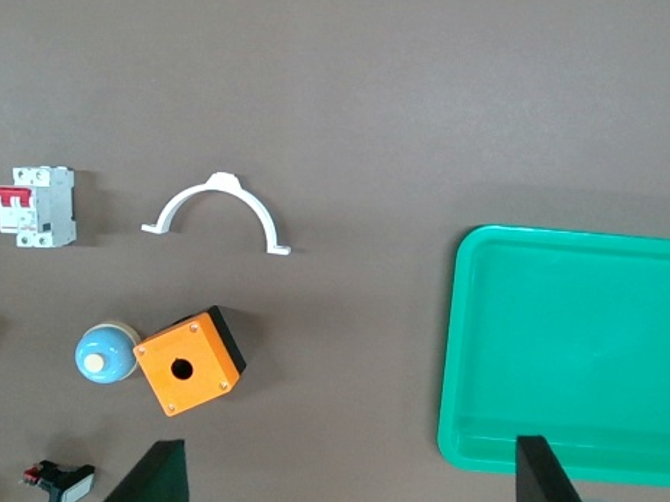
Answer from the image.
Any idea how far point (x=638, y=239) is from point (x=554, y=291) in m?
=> About 0.098 m
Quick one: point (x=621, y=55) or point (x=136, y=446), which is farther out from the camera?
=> Point (x=136, y=446)
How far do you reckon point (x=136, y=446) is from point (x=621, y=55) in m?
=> About 0.666 m
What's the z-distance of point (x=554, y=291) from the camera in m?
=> About 0.572 m
